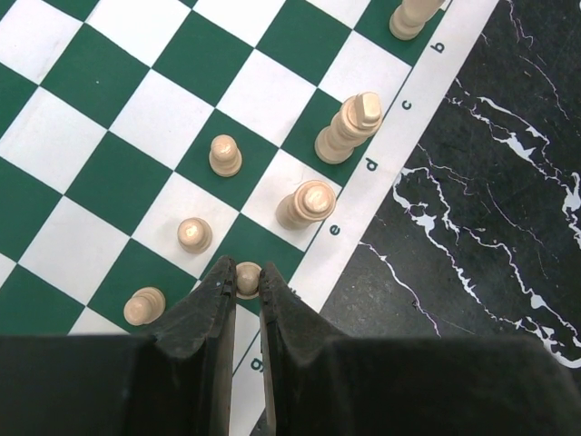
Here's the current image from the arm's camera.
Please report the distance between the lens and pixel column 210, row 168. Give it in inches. 7.3
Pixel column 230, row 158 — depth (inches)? 6.5
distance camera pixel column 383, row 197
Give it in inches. 7.8
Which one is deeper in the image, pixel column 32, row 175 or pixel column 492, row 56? pixel column 492, row 56
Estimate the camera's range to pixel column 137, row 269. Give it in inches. 6.9
